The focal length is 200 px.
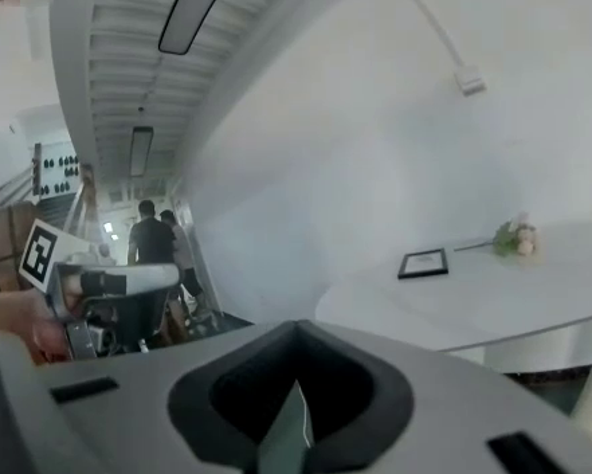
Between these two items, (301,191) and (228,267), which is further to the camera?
(228,267)

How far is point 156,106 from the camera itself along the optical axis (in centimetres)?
172.7

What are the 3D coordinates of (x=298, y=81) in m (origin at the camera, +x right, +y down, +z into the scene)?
(0.018, -0.912, 0.993)

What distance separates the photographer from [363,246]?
39.48 inches

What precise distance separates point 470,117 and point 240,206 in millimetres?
1653

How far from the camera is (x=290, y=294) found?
59.82 inches

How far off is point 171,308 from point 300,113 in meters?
2.432

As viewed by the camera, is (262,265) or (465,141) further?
(262,265)

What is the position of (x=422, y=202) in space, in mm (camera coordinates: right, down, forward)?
(524, -138, 753)

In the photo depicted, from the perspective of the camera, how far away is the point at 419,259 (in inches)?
26.28

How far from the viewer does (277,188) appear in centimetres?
134.4

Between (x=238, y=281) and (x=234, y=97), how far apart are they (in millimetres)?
1799

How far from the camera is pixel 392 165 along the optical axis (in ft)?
2.616

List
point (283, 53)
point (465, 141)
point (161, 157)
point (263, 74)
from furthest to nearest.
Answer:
point (161, 157)
point (263, 74)
point (283, 53)
point (465, 141)

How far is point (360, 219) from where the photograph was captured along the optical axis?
977 millimetres

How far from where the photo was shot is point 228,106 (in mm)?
1537

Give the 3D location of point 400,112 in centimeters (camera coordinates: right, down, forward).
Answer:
(44.5, -51.8, 70.4)

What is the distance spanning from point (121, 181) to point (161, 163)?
3.149 ft

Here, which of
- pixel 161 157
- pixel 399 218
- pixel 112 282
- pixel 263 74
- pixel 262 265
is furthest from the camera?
pixel 161 157

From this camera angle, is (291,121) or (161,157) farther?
(161,157)

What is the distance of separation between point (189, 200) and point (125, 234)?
2321 mm

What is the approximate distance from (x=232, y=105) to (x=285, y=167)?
0.872m

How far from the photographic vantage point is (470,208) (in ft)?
2.061
